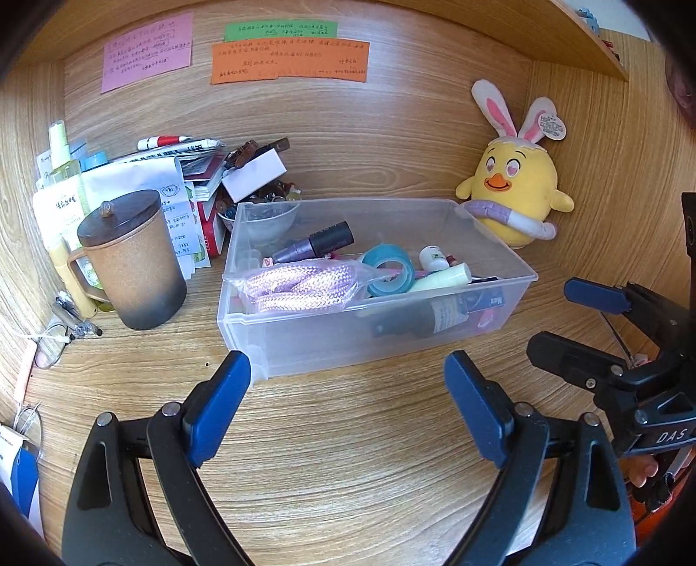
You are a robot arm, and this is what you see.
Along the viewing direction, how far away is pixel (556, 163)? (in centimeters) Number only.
31.7
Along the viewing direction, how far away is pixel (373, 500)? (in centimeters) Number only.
12.5
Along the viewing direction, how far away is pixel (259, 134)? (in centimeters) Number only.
30.7
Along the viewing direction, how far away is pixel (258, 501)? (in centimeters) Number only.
11.7
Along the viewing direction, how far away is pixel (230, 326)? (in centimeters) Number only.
13.8
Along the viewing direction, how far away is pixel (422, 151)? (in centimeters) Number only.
38.0
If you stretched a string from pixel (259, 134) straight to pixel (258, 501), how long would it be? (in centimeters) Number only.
39.0
